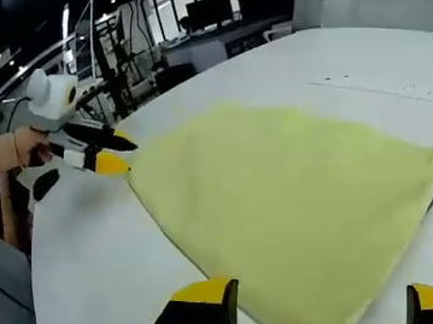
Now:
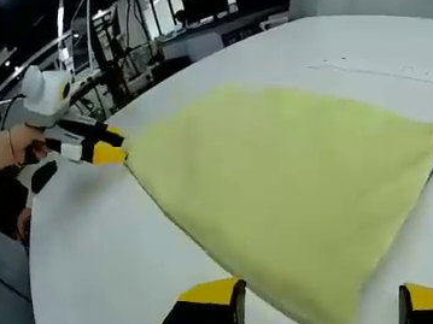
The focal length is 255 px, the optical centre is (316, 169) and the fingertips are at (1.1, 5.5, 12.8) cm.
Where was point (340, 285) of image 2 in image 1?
[339, 318]
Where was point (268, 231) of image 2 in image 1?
[266, 260]
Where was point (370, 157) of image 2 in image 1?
[371, 185]
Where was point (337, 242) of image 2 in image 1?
[336, 275]
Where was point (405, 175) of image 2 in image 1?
[405, 206]
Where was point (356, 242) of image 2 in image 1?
[355, 273]
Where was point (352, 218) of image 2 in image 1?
[352, 250]
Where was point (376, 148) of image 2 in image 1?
[377, 176]
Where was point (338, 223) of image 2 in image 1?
[337, 255]
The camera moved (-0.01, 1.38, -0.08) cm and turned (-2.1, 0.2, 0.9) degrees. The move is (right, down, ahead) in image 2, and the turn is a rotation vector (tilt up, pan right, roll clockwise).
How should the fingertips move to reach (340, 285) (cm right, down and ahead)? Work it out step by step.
Match in image 1: (339, 318)
Lens distortion: too large to triangulate
Depth ≈ 13.1 cm
Right of the camera ≈ 1.3 cm
Down from the camera ≈ 6.4 cm
From the fingertips = (right, down, depth) − fingertips = (1.3, 6.4, 13.1) − (1.1, 5.5, 12.8) = (0.2, 0.9, 0.3) cm
Between the fingers? yes
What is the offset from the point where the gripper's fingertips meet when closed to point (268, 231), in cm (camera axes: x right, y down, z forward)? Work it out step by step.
Match in image 1: (266, 260)
Lens distortion: too large to triangulate
Depth ≈ 16.7 cm
Right of the camera ≈ -3.3 cm
Down from the camera ≈ 4.2 cm
From the fingertips = (right, down, depth) − fingertips = (-3.3, 4.2, 16.7) − (1.1, 5.5, 12.8) = (-4.4, -1.3, 3.9) cm
Between the fingers? no
